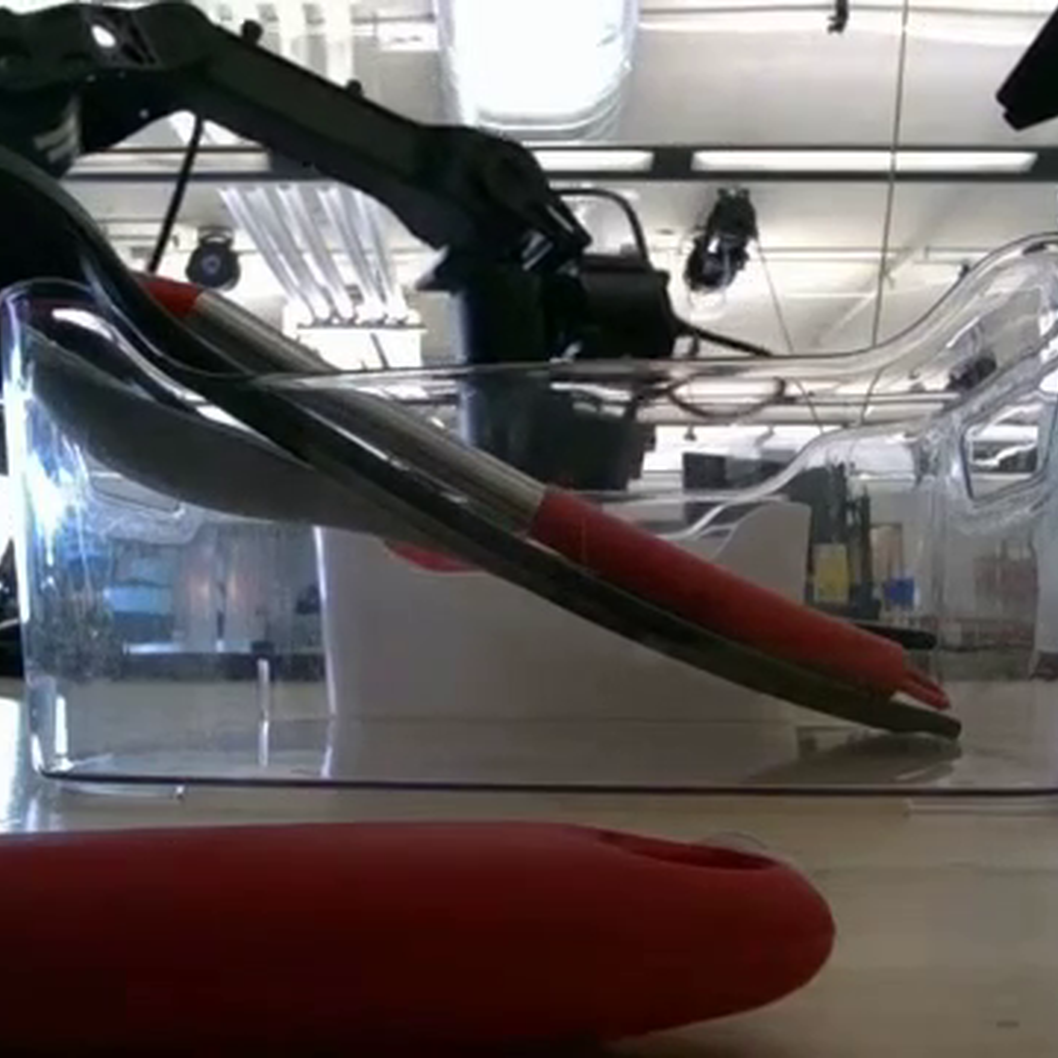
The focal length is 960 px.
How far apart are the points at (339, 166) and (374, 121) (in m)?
0.032
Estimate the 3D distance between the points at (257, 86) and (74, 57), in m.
0.091
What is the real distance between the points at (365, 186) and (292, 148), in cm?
4.6
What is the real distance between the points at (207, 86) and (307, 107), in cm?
5.2
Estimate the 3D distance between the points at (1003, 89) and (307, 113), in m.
0.342
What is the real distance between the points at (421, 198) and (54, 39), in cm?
19.5
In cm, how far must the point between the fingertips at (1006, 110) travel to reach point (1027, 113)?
1.1
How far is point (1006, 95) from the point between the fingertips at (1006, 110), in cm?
1.2
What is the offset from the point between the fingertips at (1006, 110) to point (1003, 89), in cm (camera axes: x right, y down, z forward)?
-0.7, -0.5, -1.0
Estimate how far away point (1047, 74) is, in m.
0.418
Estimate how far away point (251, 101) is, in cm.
50.5
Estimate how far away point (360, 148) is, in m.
0.525
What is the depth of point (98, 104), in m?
0.522
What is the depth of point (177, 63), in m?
0.489
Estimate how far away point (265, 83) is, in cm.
50.9
